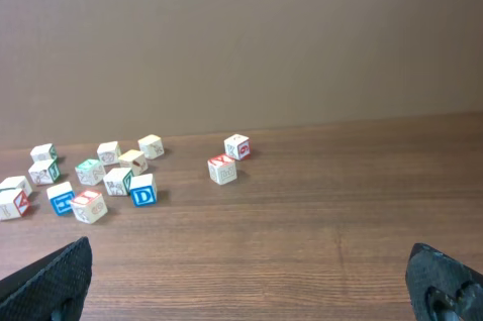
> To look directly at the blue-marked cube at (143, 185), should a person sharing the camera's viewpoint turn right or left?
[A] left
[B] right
[A] left
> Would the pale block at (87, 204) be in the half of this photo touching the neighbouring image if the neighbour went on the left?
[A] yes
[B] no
[A] yes
